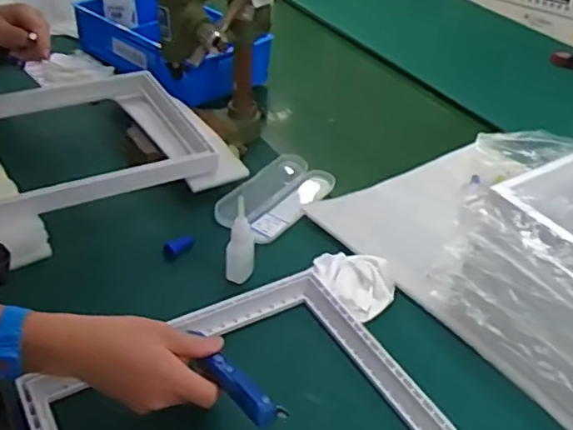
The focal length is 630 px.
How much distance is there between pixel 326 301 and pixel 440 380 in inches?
5.50

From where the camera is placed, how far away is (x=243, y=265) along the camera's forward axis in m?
0.711

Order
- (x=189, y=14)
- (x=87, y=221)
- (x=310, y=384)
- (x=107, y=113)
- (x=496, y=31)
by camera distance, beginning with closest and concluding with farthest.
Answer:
1. (x=310, y=384)
2. (x=87, y=221)
3. (x=189, y=14)
4. (x=107, y=113)
5. (x=496, y=31)

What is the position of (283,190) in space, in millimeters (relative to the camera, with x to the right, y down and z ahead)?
(-4, -33, 852)

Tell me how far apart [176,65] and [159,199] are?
7.52 inches

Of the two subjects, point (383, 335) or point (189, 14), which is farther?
point (189, 14)

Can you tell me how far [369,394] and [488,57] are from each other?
42.93 inches

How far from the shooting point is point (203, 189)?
80.8 cm

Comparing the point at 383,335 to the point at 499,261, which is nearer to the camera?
the point at 499,261

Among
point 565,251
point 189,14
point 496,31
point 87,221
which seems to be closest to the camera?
point 565,251

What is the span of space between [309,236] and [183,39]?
1.003ft

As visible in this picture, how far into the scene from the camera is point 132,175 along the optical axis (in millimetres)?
766

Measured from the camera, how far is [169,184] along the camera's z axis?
79.3 cm

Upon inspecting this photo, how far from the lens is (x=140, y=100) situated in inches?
36.22

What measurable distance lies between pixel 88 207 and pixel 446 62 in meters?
1.043

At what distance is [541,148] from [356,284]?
0.440 metres

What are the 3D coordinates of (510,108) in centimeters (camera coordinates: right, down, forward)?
(52.4, -24.8, 147.4)

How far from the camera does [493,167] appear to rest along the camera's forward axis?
36.77 inches

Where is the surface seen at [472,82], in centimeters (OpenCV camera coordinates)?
(44.2, -31.4, 149.8)

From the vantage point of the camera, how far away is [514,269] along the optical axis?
584 mm

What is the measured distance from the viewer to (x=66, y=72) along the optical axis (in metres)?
1.047

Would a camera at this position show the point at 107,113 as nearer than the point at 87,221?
No

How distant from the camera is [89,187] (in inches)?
29.22
